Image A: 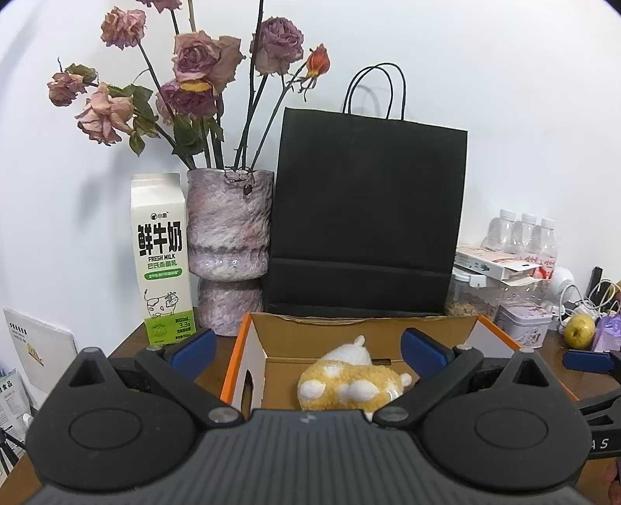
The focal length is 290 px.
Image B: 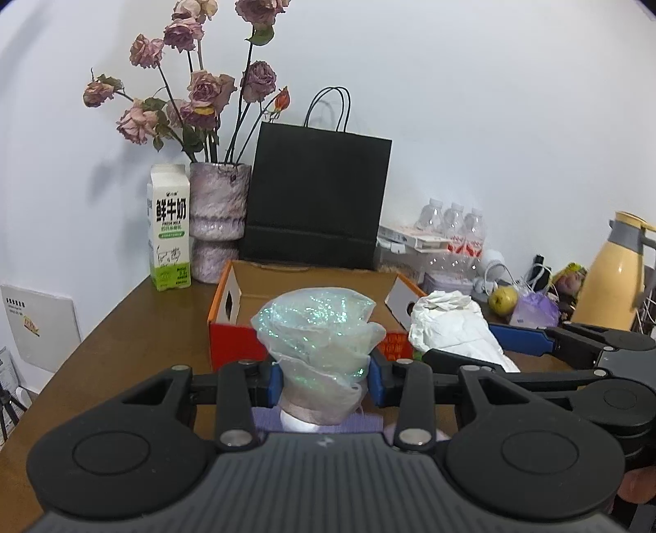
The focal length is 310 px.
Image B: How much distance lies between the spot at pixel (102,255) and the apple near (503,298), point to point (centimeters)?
approx 100 cm
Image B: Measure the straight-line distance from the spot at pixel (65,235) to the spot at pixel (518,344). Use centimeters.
Best guess: 99 cm.
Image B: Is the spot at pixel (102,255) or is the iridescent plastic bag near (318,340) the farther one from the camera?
the spot at pixel (102,255)
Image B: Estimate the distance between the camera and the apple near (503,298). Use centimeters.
62 cm or so.
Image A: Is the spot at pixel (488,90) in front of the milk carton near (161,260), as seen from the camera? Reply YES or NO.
NO
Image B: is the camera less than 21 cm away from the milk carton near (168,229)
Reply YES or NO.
NO
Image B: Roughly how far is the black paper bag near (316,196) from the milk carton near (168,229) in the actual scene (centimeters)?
Roughly 28 cm in a straight line.
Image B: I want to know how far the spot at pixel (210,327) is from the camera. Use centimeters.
It's about 32 cm away.
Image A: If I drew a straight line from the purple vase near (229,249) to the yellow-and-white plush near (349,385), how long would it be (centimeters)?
It's about 23 cm.
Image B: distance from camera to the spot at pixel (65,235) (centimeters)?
Looks like 62 cm.
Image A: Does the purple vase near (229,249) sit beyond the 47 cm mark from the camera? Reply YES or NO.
NO
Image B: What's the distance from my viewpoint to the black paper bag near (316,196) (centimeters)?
It's 57 cm away.
